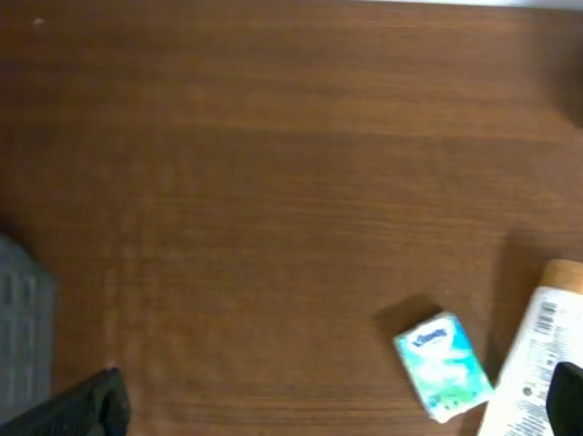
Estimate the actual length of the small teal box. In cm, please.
Roughly 7.5 centimeters.
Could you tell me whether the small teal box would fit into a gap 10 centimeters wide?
Yes.
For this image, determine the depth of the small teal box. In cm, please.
Roughly 34.0 centimeters.
